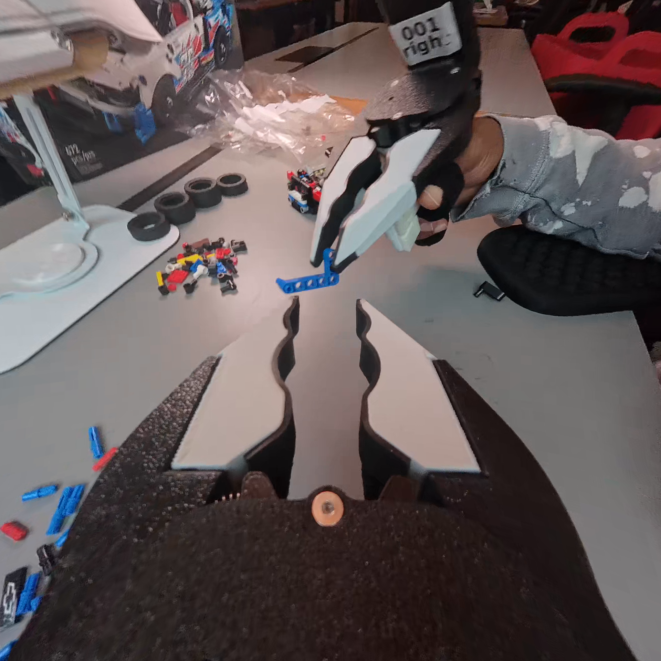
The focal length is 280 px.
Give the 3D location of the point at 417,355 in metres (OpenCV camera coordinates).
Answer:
(0.030, 0.009, 0.097)

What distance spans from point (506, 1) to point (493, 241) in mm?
3373

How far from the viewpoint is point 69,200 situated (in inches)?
12.38

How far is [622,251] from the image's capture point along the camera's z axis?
0.27m

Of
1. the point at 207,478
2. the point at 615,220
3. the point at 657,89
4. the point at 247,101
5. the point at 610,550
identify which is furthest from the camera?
the point at 657,89

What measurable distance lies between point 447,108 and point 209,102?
504 mm

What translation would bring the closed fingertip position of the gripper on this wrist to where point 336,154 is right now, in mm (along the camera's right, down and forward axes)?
(5, -117, 54)

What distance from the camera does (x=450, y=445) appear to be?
6.7cm

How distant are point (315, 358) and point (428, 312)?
0.388ft

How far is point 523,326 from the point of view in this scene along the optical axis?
0.25 metres

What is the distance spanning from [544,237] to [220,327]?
1.132 feet

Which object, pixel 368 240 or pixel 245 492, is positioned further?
pixel 368 240

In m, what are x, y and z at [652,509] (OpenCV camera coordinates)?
(0.194, 0.108, 0.167)

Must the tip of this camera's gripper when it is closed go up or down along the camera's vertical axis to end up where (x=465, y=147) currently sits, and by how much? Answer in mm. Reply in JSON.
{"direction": "up", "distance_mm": 96}

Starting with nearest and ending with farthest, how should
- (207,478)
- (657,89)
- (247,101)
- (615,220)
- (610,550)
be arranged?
(207,478), (610,550), (615,220), (247,101), (657,89)

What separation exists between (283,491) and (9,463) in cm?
18.5

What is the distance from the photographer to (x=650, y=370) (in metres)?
0.22

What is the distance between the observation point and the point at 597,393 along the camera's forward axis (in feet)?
0.70

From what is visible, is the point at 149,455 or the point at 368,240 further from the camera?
the point at 368,240

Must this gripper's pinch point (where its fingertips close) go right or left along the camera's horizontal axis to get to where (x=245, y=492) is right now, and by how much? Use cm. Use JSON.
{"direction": "left", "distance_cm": 1.8}

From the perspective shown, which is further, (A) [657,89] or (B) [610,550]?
(A) [657,89]

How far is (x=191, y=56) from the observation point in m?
0.46

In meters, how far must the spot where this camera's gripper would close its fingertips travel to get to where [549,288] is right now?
0.23

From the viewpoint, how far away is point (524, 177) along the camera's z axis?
0.23 metres

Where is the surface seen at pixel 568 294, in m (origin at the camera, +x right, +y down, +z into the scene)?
(0.215, -0.033, 0.251)

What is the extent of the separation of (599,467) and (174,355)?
32.2cm

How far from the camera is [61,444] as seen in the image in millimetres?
193
